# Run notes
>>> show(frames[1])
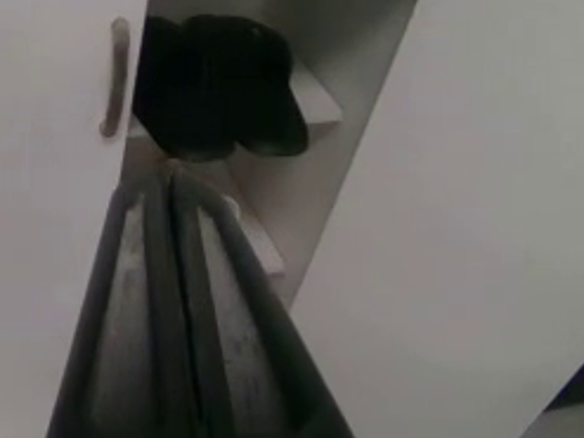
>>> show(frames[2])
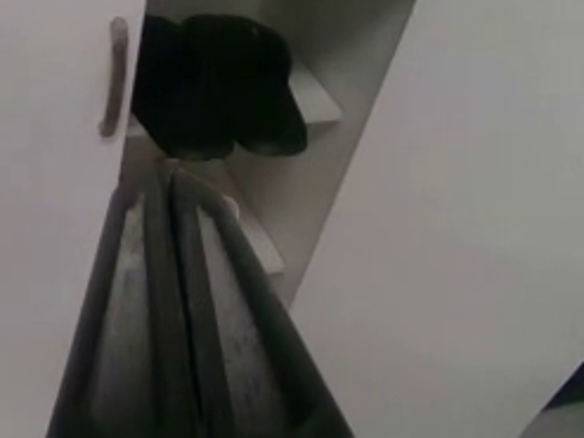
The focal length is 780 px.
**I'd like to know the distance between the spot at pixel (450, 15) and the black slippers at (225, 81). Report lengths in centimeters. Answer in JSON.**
{"estimate_cm": 19.2}

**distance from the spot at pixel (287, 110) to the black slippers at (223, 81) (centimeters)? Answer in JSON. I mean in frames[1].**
{"estimate_cm": 6.1}

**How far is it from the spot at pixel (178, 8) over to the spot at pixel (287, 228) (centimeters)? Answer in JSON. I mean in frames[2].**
{"estimate_cm": 25.2}

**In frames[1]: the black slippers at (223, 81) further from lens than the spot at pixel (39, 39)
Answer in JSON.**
{"estimate": true}

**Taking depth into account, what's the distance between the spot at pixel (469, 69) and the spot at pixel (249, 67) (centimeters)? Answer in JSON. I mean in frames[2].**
{"estimate_cm": 19.3}

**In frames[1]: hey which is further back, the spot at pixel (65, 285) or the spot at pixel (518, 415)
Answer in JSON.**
{"estimate": "spot at pixel (518, 415)"}

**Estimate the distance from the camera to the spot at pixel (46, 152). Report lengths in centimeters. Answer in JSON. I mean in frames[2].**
{"estimate_cm": 50.3}

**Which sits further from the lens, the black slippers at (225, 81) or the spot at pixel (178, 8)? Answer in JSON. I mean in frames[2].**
{"estimate": "spot at pixel (178, 8)"}

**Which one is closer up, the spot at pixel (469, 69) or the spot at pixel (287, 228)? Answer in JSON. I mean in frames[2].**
{"estimate": "spot at pixel (469, 69)"}

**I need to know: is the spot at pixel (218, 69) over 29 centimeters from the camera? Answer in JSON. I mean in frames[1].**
{"estimate": true}

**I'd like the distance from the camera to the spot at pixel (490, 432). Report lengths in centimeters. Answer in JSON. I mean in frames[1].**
{"estimate_cm": 76.0}

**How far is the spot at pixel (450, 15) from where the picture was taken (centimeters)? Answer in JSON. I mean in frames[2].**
{"estimate_cm": 59.2}

